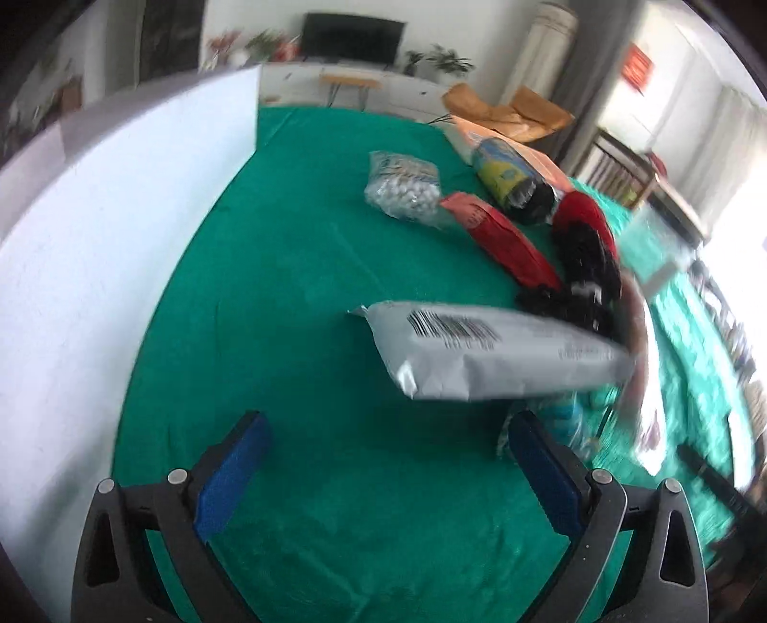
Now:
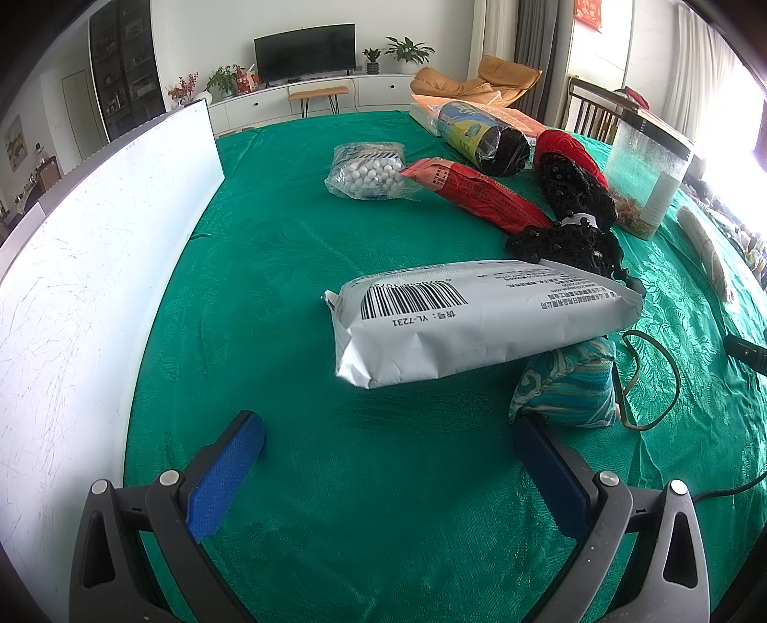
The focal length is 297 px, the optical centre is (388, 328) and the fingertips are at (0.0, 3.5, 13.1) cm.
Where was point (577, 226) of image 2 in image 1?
[585, 296]
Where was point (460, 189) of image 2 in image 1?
[490, 233]
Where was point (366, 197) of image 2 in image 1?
[397, 215]
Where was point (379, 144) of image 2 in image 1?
[417, 163]
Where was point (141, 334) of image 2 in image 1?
[150, 303]
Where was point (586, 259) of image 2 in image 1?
[587, 325]
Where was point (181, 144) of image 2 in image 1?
[225, 108]
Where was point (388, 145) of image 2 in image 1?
[425, 165]
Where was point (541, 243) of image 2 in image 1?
[552, 305]
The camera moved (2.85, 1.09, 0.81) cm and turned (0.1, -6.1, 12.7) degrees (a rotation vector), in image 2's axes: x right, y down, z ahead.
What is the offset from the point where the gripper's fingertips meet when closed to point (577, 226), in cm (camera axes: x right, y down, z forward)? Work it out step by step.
Match in image 1: (585, 296)
Lens distortion: significant, but it mostly cancels in the depth
With the camera's turn undone = (585, 296) rotated by (-0.1, 6.1, -12.7) degrees = (621, 244)
Disparity in x = 621 - 577 = 44 px
Pixels from centre = 621 - 388 = 233 px
Depth = (focal length * move right - pixels from centre * move ahead) / disparity = (297 * 2.85 - 233 * 0.81) / 44 = (846.45 - 188.73) / 44 = 657.72 / 44 = 14.9 cm
Right of the camera ≈ 11.8 cm
Down from the camera ≈ -6.3 cm
Offset = (right, down, depth) - fingertips = (11.8, -6.3, 14.9) - (0.0, 3.5, 13.1) = (11.8, -9.8, 1.8) cm
Between the fingers? no
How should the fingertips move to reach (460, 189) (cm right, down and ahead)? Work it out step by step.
Match in image 1: (490, 233)
Lens distortion: significant, but it mostly cancels in the depth
With the camera's turn undone = (490, 233) rotated by (-0.1, 6.1, -12.7) degrees = (502, 205)
Disparity in x = 502 - 460 = 42 px
Pixels from centre = 502 - 388 = 114 px
Depth = (focal length * move right - pixels from centre * move ahead) / disparity = (297 * 2.85 - 114 * 0.81) / 42 = (846.45 - 92.34) / 42 = 754.11 / 42 = 18.0 cm
Right of the camera ≈ 4.9 cm
Down from the camera ≈ -9.4 cm
Offset = (right, down, depth) - fingertips = (4.9, -9.4, 18.0) - (0.0, 3.5, 13.1) = (4.9, -12.9, 4.9) cm
Between the fingers? no
